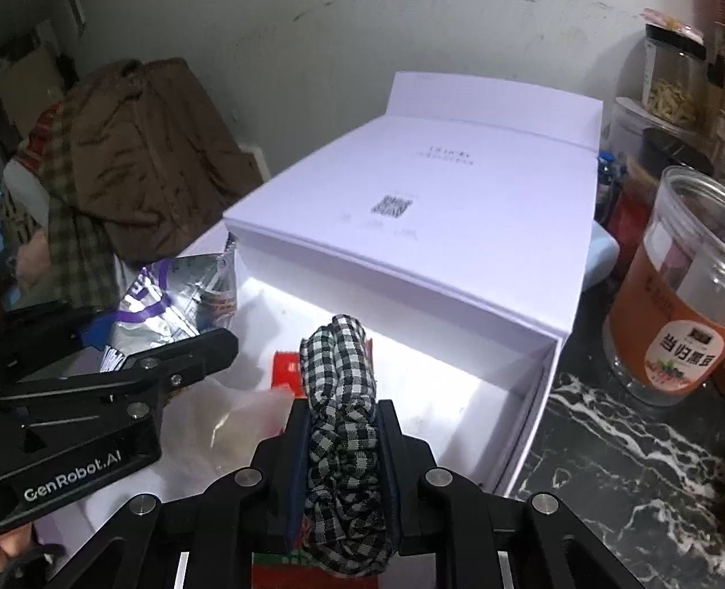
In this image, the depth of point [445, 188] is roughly 8 in.
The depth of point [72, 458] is 2 in.
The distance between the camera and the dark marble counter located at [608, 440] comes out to 6 in.
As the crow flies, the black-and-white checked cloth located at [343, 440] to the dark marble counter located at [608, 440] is 6 in.
